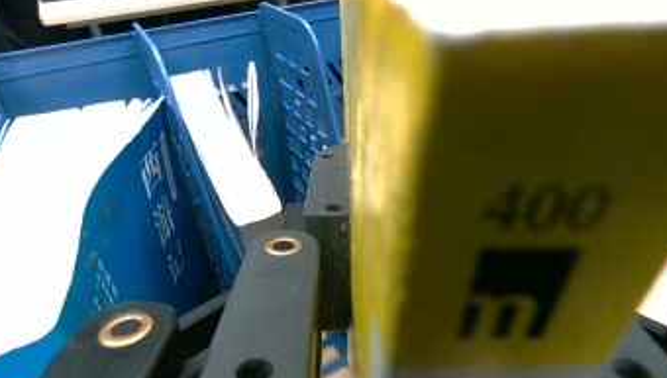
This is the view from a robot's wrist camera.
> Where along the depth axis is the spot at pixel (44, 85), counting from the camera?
25.9 centimeters
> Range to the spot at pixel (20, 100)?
25.6 centimeters
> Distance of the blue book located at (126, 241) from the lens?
19.6 centimeters
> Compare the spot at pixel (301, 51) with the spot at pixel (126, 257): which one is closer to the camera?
the spot at pixel (126, 257)
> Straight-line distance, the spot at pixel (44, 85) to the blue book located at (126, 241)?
13.1 centimeters
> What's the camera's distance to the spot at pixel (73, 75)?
26.4 centimeters
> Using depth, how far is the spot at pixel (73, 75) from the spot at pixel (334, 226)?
24.6 centimeters
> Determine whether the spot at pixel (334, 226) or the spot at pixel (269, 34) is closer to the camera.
the spot at pixel (334, 226)
